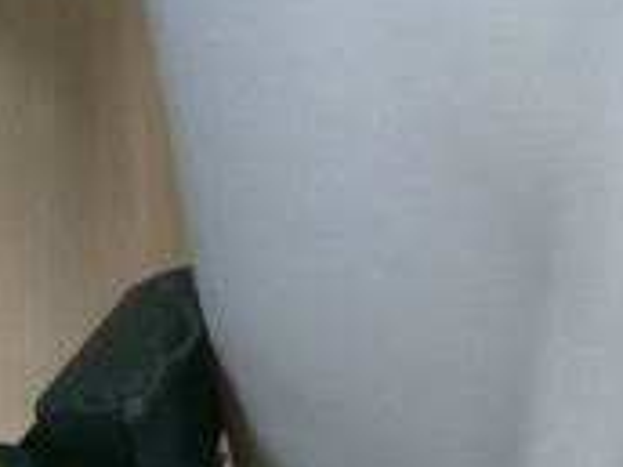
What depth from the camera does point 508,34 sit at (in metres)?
0.055

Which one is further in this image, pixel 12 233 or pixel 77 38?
pixel 77 38

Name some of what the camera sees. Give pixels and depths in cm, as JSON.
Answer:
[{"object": "cup", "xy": [454, 208], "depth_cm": 6.0}]

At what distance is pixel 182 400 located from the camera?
3.00 inches

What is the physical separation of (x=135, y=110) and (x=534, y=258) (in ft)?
0.737

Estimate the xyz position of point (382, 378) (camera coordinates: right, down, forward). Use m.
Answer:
(0.006, 0.013, 0.067)

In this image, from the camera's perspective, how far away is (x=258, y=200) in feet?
0.218

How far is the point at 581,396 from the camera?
0.066m

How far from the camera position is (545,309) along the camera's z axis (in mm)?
63

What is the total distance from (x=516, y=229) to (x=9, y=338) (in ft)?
0.630

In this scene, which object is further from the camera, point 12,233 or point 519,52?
point 12,233

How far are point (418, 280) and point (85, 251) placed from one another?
0.189m

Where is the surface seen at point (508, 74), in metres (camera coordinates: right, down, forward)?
(0.014, -0.011, 0.056)

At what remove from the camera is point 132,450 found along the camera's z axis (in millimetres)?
67

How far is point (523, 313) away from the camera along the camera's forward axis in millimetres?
63

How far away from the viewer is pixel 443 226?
0.061 meters

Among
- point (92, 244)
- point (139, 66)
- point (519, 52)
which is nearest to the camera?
point (519, 52)
